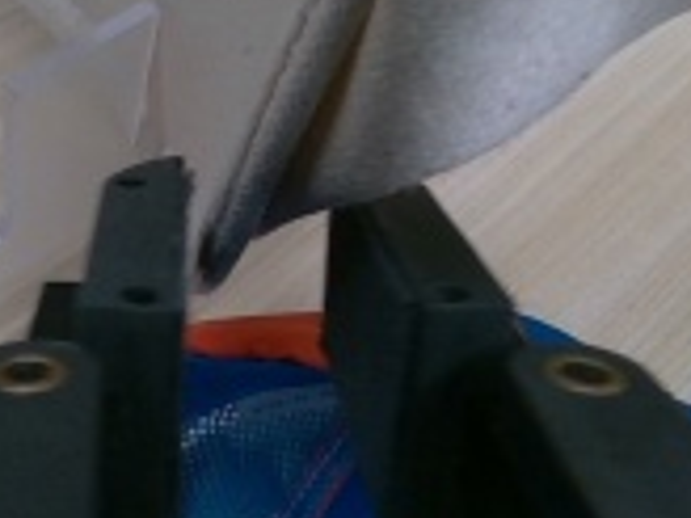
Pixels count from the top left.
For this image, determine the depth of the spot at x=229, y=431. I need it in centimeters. 15.8 cm
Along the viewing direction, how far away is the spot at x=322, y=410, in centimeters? 16.1 cm
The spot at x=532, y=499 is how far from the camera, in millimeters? 72 mm
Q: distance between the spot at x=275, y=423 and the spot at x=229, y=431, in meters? 0.008 m
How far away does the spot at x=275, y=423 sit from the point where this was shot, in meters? 0.160 m
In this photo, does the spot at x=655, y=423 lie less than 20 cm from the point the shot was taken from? yep
